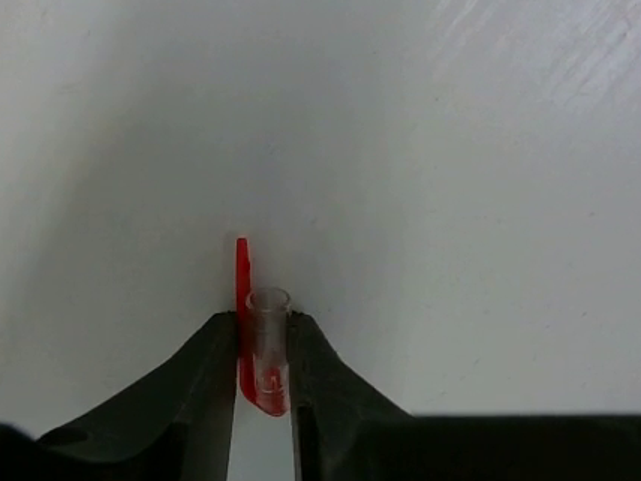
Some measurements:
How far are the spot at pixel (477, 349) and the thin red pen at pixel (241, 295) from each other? approx 6.3 cm
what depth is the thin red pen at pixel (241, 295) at About 14.4 cm.
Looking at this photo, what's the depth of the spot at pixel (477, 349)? About 15.4 cm.
